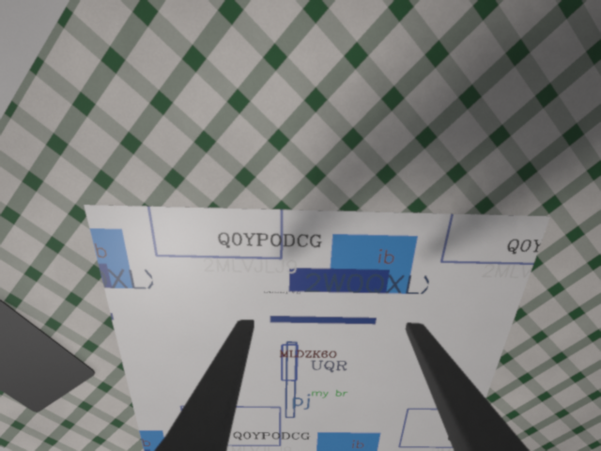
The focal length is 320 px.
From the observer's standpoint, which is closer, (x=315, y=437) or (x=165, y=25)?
(x=165, y=25)

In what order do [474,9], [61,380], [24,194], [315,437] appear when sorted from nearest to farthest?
[474,9], [24,194], [61,380], [315,437]

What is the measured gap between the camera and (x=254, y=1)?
113 mm

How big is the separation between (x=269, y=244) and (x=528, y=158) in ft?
0.389

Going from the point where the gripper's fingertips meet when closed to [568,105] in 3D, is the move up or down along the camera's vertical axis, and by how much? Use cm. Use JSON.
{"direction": "up", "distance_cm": 8.7}

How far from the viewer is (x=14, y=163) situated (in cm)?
13.4

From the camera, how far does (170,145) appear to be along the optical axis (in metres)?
0.132

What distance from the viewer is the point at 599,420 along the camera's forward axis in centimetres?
19.9

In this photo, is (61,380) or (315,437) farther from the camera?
(315,437)

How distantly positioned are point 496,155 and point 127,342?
0.202 metres

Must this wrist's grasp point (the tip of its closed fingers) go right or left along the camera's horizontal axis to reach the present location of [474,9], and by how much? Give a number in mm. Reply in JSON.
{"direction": "right", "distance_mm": 51}

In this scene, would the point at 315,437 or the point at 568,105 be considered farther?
the point at 315,437

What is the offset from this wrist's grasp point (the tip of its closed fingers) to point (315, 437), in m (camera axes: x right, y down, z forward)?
(-0.002, 0.095, 0.075)

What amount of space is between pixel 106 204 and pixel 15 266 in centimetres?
6.0

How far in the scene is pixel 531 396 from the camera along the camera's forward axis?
0.190 m

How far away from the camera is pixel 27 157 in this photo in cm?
13.3

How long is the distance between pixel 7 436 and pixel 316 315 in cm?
21.3

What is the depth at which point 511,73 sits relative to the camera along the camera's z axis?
123 millimetres

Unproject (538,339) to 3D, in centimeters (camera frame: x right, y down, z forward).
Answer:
(13.0, 6.2, 17.3)

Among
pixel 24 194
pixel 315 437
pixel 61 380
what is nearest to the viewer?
pixel 24 194

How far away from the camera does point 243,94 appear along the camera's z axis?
0.124 meters

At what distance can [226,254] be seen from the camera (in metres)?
0.151

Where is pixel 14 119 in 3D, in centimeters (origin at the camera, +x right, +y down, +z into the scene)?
(-11.4, -4.2, 12.7)

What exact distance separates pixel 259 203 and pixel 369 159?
5.1cm

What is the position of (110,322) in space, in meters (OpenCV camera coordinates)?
(-0.099, 0.051, 0.166)

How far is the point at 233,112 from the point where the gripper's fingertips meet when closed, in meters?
0.093
